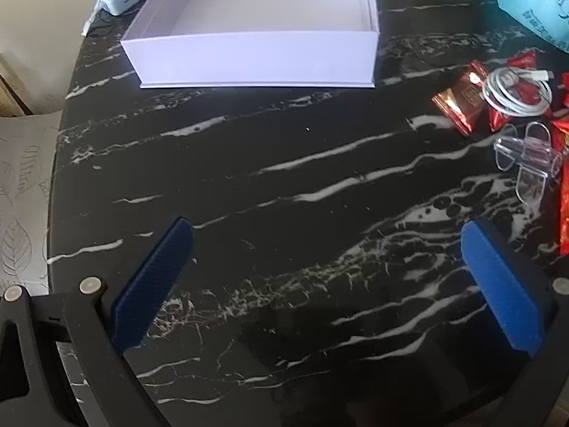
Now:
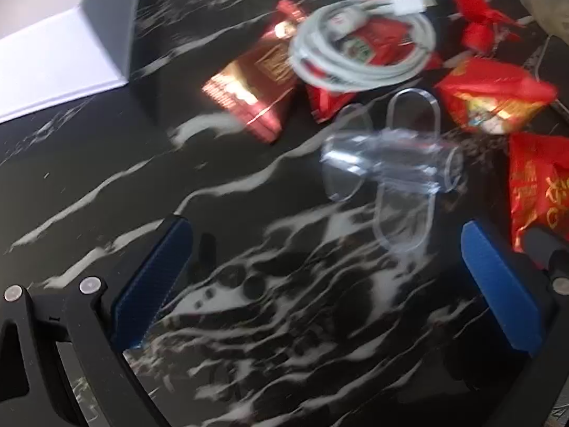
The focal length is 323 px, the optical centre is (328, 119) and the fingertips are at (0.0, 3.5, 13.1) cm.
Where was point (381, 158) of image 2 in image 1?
[523, 152]
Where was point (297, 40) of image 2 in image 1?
[487, 83]
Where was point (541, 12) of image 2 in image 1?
out of view
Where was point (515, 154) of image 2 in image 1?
[567, 172]
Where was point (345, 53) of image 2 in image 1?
[510, 95]
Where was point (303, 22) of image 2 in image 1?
[488, 75]
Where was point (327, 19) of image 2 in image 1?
[501, 75]
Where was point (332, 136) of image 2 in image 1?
[499, 137]
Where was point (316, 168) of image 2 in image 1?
[489, 153]
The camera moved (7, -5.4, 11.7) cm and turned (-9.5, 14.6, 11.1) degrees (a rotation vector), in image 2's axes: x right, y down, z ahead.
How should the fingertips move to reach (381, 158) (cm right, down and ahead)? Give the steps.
Same point in image 1: (523, 152)
Lens distortion: large, but it has little effect on this depth
Without the rotation = (523, 152) rotated by (9.5, -14.6, -11.1) degrees = (422, 71)
Parallax in y = 71 - 158 = -87 px
Pixels from centre = 71 - 119 = -48 px
Depth = (focal length * move down - pixels from centre * move ahead) / parallax = (323 * (-5.4) - (-48) * 11.7) / (-87) = (-1744.2 - (-561.6)) / (-87) = -1182.6 / (-87) = 13.6 cm
Right of the camera = (x - centre x) * depth / focal length = (381 - 328) * 13.6 / 323 = 2.2 cm
Down from the camera = (y - centre y) * depth / focal length = (158 - 119) * 13.6 / 323 = 1.6 cm
Offset = (right, down, depth) - fingertips = (2.2, 1.6, 13.6) - (0.0, 3.5, 13.1) = (2.2, -1.9, 0.5) cm
Would the fingertips close on that exact spot? maybe
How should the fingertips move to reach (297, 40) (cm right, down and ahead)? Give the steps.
Same point in image 1: (487, 83)
Lens distortion: too large to triangulate
Depth by eye ≈ 14.2 cm
Right of the camera = (x - centre x) * depth / focal length = (297 - 328) * 14.2 / 323 = -1.4 cm
Down from the camera = (y - centre y) * depth / focal length = (40 - 119) * 14.2 / 323 = -3.5 cm
Offset = (right, down, depth) - fingertips = (-1.4, -3.5, 14.2) - (0.0, 3.5, 13.1) = (-1.4, -7.0, 1.1) cm
Would the fingertips close on that exact spot? no
